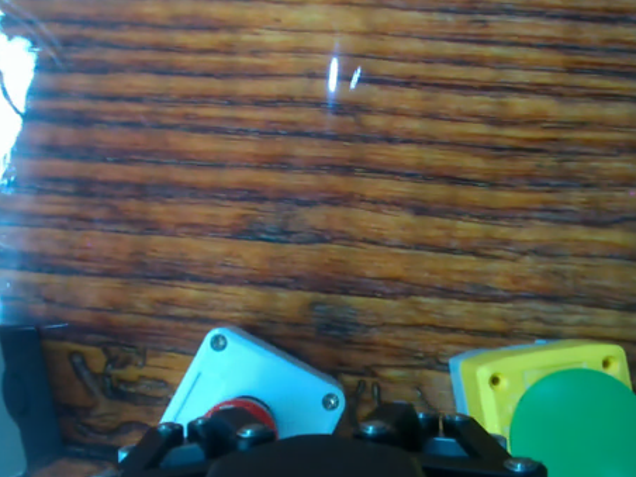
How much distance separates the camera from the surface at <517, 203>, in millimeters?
368 millimeters

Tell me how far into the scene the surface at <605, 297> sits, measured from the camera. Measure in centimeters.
36.0 centimeters

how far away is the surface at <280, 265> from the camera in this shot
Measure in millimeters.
366 millimeters

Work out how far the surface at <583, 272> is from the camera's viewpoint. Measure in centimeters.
36.2 centimeters

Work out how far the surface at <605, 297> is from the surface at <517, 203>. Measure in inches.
2.9 inches

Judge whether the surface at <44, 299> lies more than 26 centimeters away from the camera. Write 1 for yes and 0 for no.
1

